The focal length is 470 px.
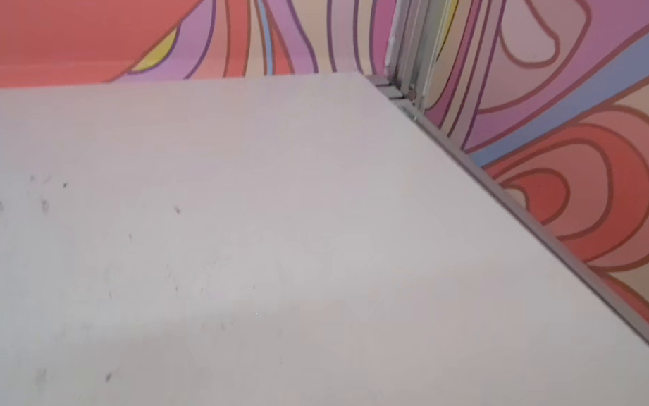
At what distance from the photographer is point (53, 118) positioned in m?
0.34

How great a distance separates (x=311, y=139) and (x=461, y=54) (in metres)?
0.19

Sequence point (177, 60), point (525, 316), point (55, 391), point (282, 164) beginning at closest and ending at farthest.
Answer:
point (55, 391) → point (525, 316) → point (282, 164) → point (177, 60)

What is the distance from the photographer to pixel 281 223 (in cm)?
27.5

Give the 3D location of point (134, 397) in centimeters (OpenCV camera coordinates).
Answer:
(-7.5, 7.2, 17.3)

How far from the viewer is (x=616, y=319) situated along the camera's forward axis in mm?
246

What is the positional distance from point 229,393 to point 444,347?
100 mm

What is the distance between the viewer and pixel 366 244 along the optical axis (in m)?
0.27

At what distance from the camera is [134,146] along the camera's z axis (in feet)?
1.07

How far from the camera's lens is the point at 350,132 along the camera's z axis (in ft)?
1.23

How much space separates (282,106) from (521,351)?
0.858 feet

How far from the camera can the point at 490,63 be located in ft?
1.41

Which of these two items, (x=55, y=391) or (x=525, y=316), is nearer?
(x=55, y=391)

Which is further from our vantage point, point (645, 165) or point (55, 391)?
point (645, 165)

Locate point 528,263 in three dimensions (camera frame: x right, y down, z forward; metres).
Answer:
(0.114, 0.034, 0.274)

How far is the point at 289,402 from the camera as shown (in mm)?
181

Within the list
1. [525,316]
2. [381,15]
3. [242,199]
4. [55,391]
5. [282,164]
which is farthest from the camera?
[381,15]

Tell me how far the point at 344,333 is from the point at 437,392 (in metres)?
0.05

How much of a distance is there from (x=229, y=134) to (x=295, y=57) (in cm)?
15.8

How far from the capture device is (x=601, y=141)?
1.093 ft

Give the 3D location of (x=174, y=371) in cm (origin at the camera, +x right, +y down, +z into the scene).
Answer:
(-6.3, 6.6, 18.6)

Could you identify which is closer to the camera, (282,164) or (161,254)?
(161,254)

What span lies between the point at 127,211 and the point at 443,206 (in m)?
0.19
